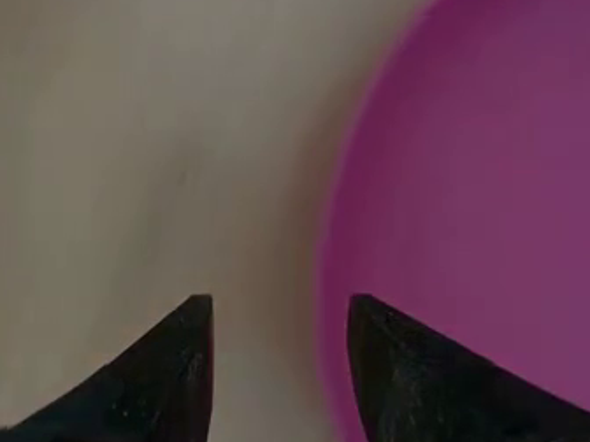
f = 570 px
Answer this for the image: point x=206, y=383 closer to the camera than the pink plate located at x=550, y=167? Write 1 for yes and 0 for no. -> 1
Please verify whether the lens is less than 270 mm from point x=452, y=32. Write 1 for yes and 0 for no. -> 1
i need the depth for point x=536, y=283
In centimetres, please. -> 17.4 cm or so.
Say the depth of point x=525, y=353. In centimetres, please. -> About 17.5 cm from the camera.
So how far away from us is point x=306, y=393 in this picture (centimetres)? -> 16.6 cm, roughly.
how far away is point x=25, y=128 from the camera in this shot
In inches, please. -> I'd say 5.6 in.
